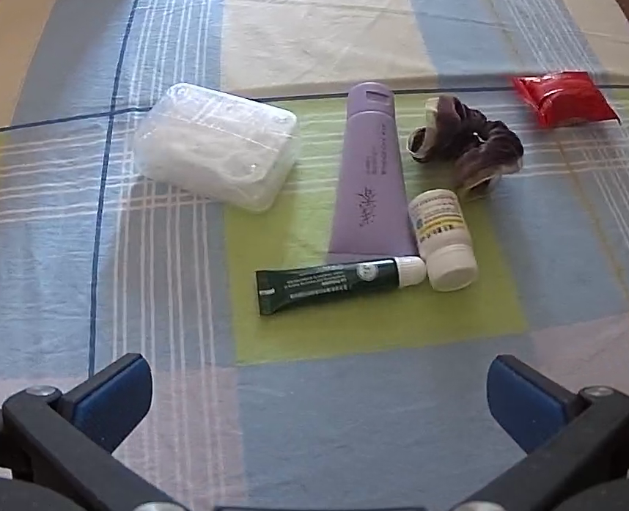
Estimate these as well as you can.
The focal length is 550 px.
* **depth reading for the purple tube at <374, 174> (centimetres):** 29
* **depth of the red packet at <564, 97> (centimetres):** 32
* **more distant of the small white pill bottle at <443, 240> / the checked tablecloth at <479, 4>:** checked tablecloth
* **the dark green tube at <339, 276> z distance from camera (centimetres):** 27
